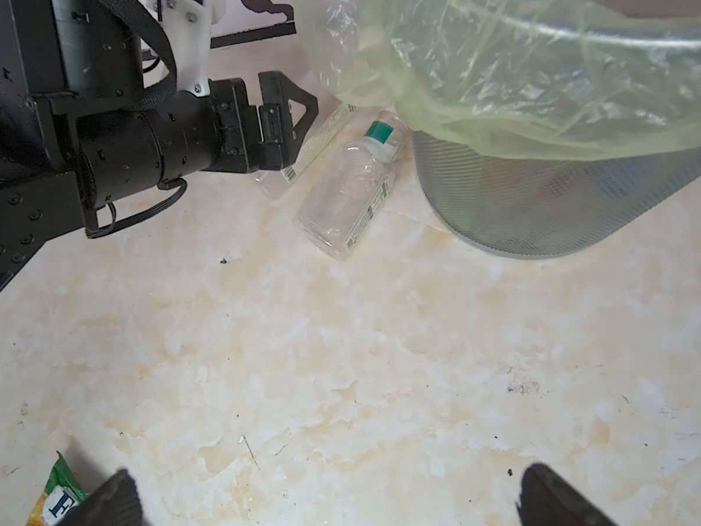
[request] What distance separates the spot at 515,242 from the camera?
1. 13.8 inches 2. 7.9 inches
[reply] 1
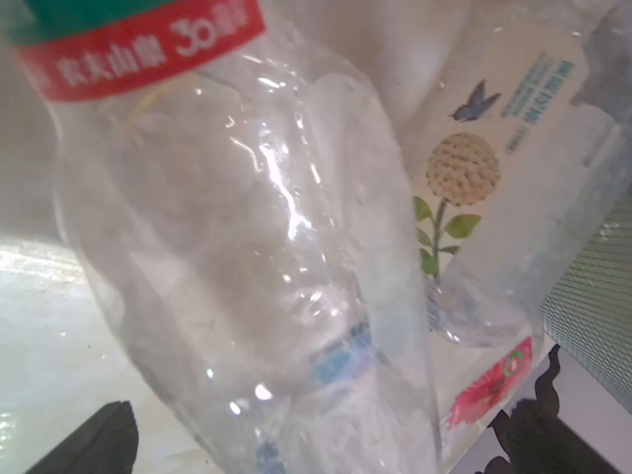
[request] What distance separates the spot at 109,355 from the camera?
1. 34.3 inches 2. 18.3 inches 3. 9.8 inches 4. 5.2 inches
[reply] 4
